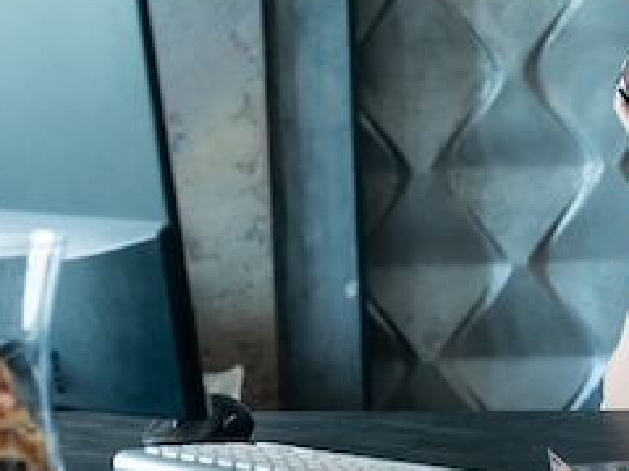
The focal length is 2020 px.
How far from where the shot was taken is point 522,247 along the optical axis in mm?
2747

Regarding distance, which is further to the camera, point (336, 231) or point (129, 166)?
point (336, 231)

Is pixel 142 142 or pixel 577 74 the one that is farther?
pixel 577 74

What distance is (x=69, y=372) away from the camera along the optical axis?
1.30m

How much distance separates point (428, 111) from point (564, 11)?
0.75 feet

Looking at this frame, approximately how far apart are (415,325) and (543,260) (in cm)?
20

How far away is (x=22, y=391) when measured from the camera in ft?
3.38

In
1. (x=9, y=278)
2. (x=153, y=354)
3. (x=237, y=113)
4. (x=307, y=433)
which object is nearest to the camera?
(x=9, y=278)

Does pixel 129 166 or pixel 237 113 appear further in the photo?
pixel 237 113

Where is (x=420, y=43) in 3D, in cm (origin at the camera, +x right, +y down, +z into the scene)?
(14, -26, 274)

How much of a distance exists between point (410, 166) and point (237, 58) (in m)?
0.28

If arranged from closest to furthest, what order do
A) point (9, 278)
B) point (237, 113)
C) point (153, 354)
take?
point (9, 278) → point (153, 354) → point (237, 113)

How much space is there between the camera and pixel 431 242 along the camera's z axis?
277 cm

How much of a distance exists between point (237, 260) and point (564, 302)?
0.45 m

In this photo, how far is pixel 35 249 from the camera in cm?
105

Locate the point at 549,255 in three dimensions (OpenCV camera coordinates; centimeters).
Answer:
(32, 3, 276)

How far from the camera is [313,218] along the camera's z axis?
2732mm

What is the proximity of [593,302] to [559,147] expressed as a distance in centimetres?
22

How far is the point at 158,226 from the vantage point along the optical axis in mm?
1229

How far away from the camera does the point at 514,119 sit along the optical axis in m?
2.73

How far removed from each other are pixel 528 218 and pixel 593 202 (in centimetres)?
9

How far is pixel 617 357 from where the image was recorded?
6.59 feet

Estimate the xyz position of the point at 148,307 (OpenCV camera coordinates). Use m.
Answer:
(-0.10, 0.04, 1.25)
